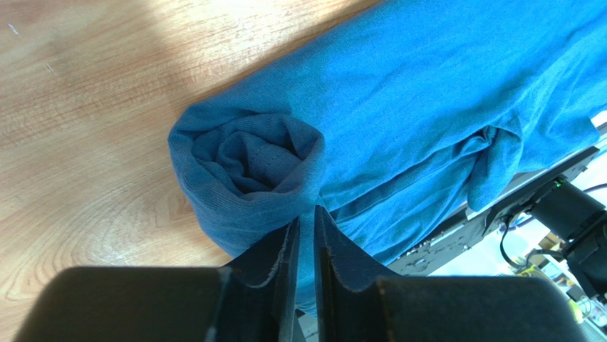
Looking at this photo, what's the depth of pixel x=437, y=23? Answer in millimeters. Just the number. 134
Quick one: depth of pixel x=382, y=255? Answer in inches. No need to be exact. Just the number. 10
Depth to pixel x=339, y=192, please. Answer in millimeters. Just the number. 174
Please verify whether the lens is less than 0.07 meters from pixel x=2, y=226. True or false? false
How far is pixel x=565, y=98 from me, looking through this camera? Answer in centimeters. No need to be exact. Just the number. 23
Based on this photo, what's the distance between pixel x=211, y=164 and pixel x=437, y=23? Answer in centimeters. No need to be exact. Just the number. 11
